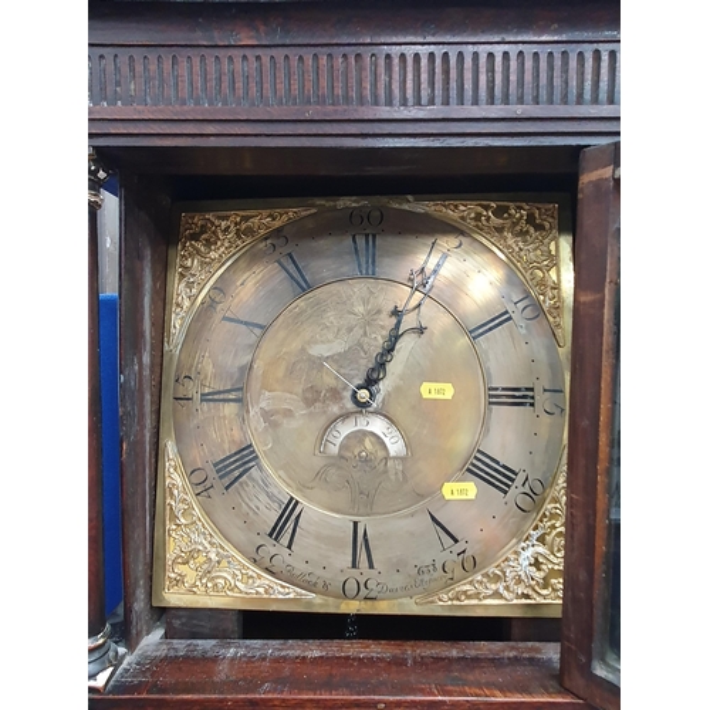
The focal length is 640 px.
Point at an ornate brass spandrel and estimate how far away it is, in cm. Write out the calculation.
Location: (206, 550)
Edge pixels: (165, 446), (249, 597)
Span in the image = sqrt((249 - 165)^2 + (597 - 446)^2) = 173 px
True span: about 14.0 cm
Depth = focal length * true span / span in the image = 640 * 14.0 / 173 = 51.8 cm
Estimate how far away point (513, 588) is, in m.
0.509
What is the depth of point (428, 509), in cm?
52.0
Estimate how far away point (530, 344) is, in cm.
52.9
